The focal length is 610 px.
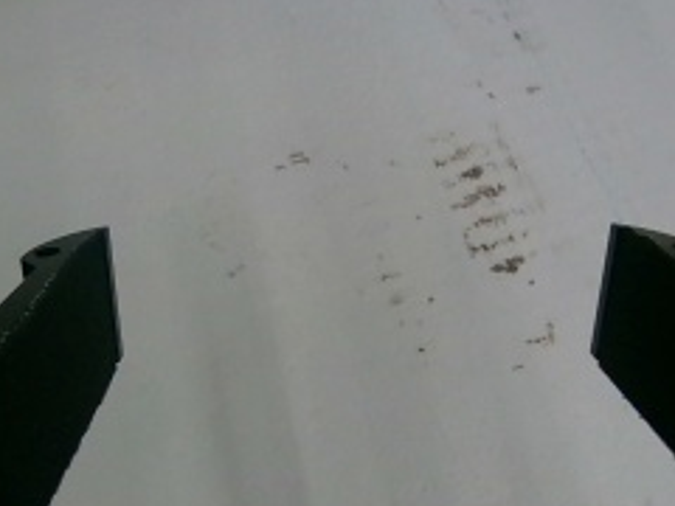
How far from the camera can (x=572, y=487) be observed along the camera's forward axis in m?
0.248

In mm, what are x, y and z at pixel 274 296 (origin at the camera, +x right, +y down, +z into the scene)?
(-26, 17, 248)

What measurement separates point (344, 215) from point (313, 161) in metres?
0.028

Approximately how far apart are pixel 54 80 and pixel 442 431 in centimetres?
22.1

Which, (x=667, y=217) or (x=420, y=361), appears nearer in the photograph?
(x=420, y=361)

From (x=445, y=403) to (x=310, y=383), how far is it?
54 mm

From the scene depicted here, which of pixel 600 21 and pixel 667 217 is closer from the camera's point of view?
pixel 667 217

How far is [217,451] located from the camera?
0.226m

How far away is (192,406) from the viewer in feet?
0.752

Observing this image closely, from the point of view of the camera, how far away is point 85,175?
0.248m

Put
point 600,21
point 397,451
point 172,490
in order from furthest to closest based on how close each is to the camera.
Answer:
1. point 600,21
2. point 397,451
3. point 172,490

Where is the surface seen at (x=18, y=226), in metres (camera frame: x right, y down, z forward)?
(-0.128, -0.011, 0.236)

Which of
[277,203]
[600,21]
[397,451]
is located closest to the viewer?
[397,451]

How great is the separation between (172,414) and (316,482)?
0.059m

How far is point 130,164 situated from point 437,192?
13.5 cm

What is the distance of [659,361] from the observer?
0.093 meters

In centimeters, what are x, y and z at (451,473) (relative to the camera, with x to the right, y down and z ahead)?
(4.3, 8.4, 24.0)

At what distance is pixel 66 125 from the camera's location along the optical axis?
0.252m

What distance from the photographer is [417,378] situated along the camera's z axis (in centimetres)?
24.9

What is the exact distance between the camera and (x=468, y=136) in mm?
290

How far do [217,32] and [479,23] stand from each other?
0.437 feet

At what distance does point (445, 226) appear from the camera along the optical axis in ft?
0.896

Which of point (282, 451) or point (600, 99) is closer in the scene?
point (282, 451)
